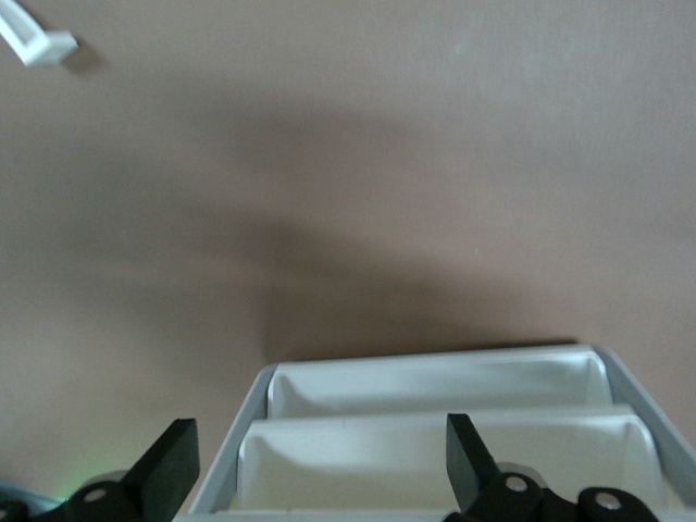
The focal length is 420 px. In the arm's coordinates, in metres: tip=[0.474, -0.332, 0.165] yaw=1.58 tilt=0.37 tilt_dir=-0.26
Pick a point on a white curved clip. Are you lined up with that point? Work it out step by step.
White curved clip: pixel (37, 46)
Spot straight below the gripper: (359, 253)
Error right in the picture ~ -0.196 m
Error up in the picture ~ 0.143 m
Picture right, in the arm's axes = (cos(yaw), sin(yaw)) = (cos(1.58), sin(1.58)) = (-0.009, 1.000)
Picture up, in the arm's axes = (-sin(yaw), cos(yaw)) = (-1.000, -0.009)
Move = error right * picture right + error up * picture up = -0.196 * (-0.009, 1.000) + 0.143 * (-1.000, -0.009) = (-0.141, -0.197) m
Goal = tip + move = (0.474, -0.332) + (-0.141, -0.197) = (0.333, -0.529) m
Distance to move = sqrt((-0.141)**2 + (-0.197)**2) = 0.242 m
Lined up (within 0.02 m)? 0.242 >= 0.02, so no
